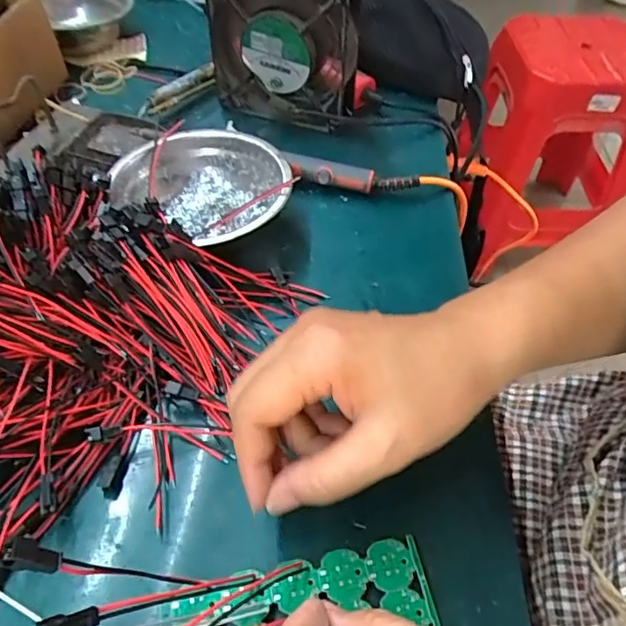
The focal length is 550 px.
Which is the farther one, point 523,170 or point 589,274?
point 523,170

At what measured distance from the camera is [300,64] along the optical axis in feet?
1.462

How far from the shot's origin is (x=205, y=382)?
0.315m

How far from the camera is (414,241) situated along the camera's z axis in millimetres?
408

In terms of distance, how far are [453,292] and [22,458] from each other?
0.899ft

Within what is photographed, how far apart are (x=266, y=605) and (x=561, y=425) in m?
0.268

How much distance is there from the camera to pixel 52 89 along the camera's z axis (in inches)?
20.37

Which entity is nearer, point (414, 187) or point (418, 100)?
point (414, 187)

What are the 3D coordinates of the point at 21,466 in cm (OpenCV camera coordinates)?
(-14.5, 7.6, 27.4)

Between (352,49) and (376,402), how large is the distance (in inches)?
13.07

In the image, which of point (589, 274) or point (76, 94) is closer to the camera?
point (589, 274)

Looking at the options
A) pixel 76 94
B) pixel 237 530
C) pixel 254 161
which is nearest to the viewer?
pixel 237 530

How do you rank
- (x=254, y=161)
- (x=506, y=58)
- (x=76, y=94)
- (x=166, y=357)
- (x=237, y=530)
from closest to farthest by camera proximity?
1. (x=237, y=530)
2. (x=166, y=357)
3. (x=254, y=161)
4. (x=76, y=94)
5. (x=506, y=58)

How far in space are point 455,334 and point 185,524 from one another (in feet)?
0.529

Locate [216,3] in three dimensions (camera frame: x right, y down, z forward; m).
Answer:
(-0.075, -0.239, 0.422)

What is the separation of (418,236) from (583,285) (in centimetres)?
14.8

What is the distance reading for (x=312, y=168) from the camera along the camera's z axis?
42.5 cm

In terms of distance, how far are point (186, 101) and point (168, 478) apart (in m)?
0.346

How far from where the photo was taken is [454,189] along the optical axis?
444 mm

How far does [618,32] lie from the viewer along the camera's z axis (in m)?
1.145

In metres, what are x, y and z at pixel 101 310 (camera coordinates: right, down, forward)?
(-0.119, -0.002, 0.308)

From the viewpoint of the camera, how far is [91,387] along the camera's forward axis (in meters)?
0.298

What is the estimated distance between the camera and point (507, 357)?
24.3 centimetres
